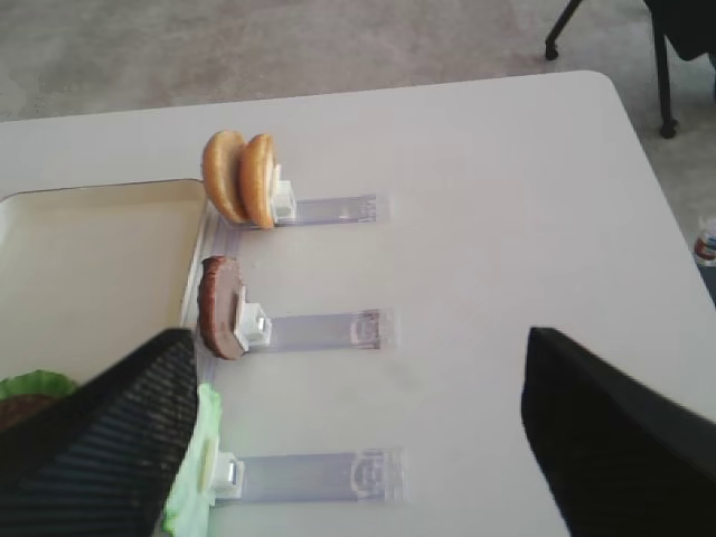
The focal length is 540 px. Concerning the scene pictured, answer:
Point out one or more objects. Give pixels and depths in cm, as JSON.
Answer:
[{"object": "desk", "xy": [503, 223], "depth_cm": 55.2}, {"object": "racked patty", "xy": [220, 307], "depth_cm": 43.6}]

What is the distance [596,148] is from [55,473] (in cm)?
62.3

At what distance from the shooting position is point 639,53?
2030 millimetres

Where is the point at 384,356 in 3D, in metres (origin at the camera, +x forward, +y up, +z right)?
(0.477, -0.093, 0.020)

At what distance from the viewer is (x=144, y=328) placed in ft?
1.717

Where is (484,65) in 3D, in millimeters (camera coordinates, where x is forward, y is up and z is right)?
(2122, 715, 479)

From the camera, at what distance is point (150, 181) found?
62.1cm

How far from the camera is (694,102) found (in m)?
1.832

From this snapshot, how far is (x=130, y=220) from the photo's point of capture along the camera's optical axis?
24.09 inches

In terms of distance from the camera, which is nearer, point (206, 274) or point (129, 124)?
point (206, 274)

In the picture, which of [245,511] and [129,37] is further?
[129,37]

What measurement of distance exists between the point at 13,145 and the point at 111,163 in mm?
157

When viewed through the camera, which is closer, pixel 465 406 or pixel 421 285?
pixel 465 406

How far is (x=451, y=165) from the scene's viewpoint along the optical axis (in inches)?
23.96

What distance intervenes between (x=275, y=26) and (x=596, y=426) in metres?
2.632

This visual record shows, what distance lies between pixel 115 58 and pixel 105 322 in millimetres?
2302

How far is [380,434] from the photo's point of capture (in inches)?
17.20

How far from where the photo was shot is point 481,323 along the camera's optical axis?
1.595 feet
